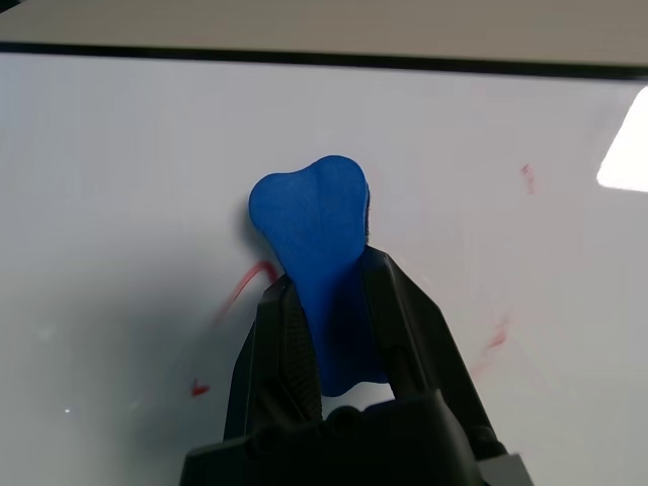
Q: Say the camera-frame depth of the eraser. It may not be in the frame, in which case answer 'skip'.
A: approximately 0.124 metres
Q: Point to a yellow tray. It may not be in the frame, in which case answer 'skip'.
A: skip
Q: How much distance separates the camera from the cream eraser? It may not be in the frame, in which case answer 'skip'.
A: skip
